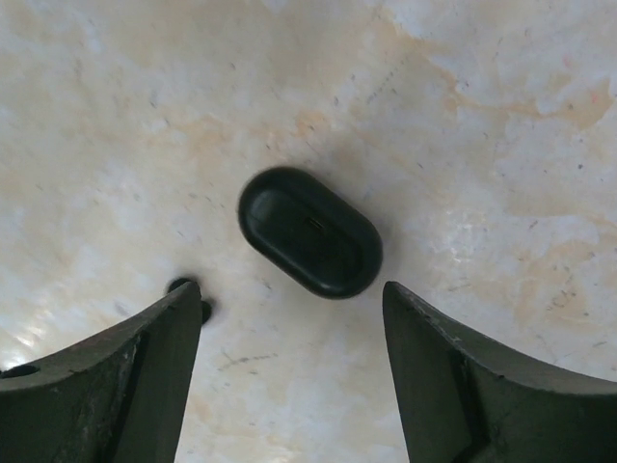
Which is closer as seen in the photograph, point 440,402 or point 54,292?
point 440,402

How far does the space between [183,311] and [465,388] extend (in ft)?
0.268

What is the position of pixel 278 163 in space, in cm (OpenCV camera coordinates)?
(-1.4, -3.0, 18.8)

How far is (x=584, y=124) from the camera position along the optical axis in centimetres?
16.8

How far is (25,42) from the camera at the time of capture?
193 mm

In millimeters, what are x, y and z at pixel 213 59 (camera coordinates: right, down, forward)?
(-42, -76, 183)

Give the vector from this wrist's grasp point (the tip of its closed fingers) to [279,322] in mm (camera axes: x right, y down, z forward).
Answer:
(-8, 23, 53)

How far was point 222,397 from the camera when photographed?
0.703 ft

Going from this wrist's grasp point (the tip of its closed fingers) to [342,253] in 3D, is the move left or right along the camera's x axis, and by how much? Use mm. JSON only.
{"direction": "right", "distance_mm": 20}

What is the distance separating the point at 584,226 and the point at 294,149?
12.7cm

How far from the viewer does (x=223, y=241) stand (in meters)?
0.198

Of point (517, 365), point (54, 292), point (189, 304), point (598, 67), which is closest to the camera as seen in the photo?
point (517, 365)

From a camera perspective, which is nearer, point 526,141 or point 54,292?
point 526,141

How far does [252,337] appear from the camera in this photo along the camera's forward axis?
0.674 ft

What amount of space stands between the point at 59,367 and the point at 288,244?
0.353 ft

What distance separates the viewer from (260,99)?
0.602 ft

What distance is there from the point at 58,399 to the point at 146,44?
170 mm

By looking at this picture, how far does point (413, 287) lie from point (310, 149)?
0.077 meters

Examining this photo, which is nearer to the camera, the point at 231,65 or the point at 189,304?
the point at 189,304

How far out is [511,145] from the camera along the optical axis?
173 mm

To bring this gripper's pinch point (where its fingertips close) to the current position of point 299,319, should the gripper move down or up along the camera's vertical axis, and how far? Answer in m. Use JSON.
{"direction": "down", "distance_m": 0.021}

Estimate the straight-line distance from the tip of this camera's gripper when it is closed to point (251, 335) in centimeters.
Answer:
6.8

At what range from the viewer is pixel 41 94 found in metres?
0.197

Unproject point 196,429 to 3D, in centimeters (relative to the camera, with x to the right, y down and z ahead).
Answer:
(-6.0, 10.6, 22.0)

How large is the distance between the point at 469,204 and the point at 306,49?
0.096 meters

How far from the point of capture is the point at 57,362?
7.9cm

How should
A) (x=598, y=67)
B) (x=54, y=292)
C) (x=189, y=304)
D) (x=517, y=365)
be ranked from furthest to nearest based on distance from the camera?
(x=54, y=292)
(x=598, y=67)
(x=189, y=304)
(x=517, y=365)
